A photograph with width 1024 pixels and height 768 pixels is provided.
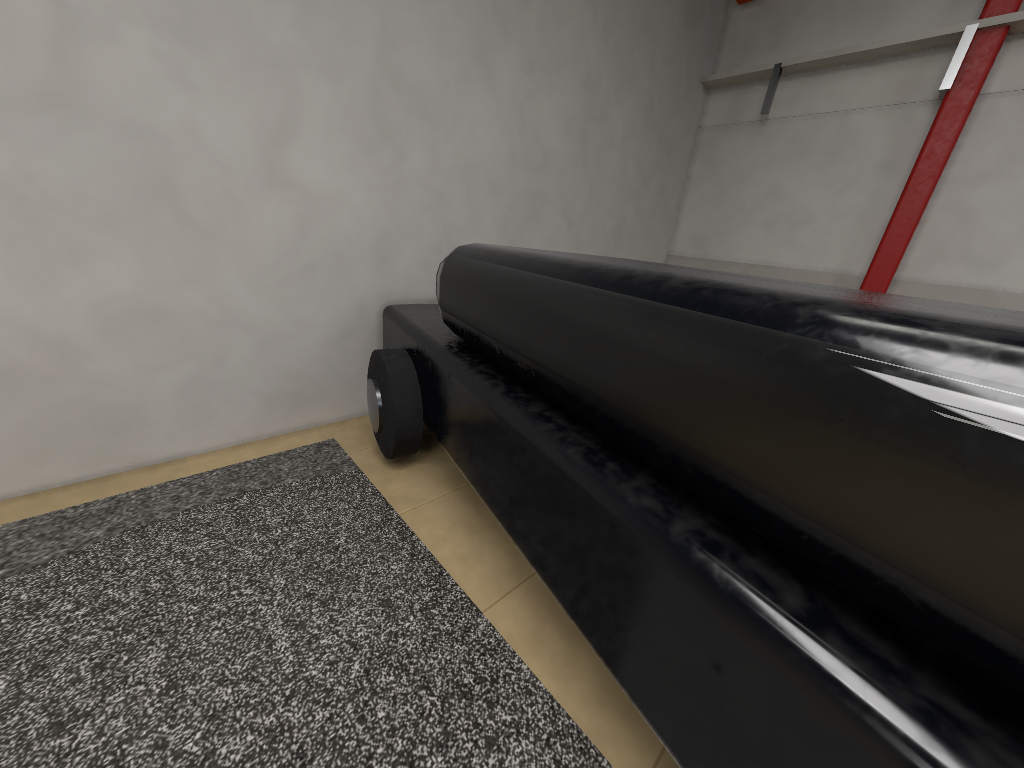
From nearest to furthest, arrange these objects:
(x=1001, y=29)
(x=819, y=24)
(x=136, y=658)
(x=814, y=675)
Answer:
(x=814, y=675) → (x=136, y=658) → (x=1001, y=29) → (x=819, y=24)

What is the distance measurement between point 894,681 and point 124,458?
2620 millimetres

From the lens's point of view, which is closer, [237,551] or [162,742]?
[162,742]

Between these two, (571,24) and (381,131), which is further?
(571,24)

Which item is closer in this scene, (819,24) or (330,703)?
(330,703)

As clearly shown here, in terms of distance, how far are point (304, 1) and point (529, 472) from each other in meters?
2.232

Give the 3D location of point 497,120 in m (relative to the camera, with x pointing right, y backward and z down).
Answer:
(-0.096, -2.439, -1.741)

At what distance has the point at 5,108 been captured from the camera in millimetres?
1220

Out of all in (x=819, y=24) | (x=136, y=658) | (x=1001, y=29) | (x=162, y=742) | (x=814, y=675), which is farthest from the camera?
(x=819, y=24)

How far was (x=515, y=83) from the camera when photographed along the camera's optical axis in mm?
2438

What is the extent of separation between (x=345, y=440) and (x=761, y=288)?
84.69 inches

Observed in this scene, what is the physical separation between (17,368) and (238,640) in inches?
55.03

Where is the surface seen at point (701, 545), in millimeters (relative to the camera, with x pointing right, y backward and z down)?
(342, -666, 291)

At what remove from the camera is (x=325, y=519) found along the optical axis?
5.223 feet

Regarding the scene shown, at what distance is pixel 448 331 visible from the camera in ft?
6.196

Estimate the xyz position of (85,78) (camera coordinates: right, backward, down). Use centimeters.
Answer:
(-150.9, -130.6, -108.1)

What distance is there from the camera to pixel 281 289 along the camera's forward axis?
1.926m

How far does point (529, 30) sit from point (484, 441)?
8.932ft

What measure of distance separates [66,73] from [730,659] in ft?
8.253

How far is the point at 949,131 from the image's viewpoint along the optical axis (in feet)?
9.183

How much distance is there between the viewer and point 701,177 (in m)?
4.212

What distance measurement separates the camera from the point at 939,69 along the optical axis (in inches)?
113.58

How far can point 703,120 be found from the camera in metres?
4.091
